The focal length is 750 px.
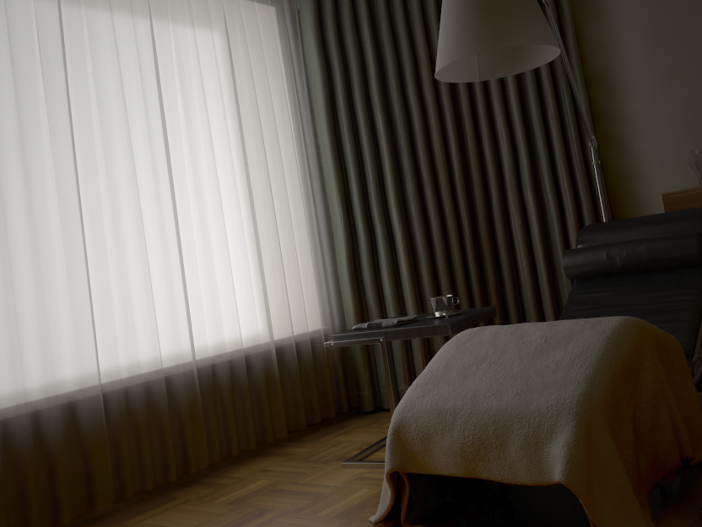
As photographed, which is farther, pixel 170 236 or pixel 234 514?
pixel 170 236

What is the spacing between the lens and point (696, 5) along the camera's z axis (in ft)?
12.6

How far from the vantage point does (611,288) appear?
3.11m

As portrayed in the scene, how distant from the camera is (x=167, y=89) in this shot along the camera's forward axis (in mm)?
3273

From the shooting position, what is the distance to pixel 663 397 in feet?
7.04

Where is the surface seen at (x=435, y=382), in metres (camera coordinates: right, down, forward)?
(0.25, 0.35, 2.23)

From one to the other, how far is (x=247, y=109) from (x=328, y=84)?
20.5 inches

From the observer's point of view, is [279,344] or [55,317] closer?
[55,317]

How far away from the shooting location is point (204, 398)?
328cm

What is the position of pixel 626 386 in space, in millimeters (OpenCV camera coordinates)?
(740, 328, 2022)

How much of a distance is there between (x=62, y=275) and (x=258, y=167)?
1.17m

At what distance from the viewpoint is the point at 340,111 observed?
393cm

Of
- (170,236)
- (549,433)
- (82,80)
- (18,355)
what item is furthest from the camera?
(170,236)

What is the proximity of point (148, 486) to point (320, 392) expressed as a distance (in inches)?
42.6

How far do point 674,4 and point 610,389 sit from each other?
9.32 ft

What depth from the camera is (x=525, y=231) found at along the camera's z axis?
4.07 metres

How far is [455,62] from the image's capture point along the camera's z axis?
279cm

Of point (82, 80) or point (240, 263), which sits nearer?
point (82, 80)

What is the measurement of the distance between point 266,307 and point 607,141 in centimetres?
219

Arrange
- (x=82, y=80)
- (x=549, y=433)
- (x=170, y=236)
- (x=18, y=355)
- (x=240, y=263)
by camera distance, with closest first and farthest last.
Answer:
1. (x=549, y=433)
2. (x=18, y=355)
3. (x=82, y=80)
4. (x=170, y=236)
5. (x=240, y=263)

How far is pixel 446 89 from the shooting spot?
3.99 metres

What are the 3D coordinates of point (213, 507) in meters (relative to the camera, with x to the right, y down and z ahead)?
(-0.50, 0.87, 2.76)

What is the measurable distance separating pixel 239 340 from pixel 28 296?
98cm
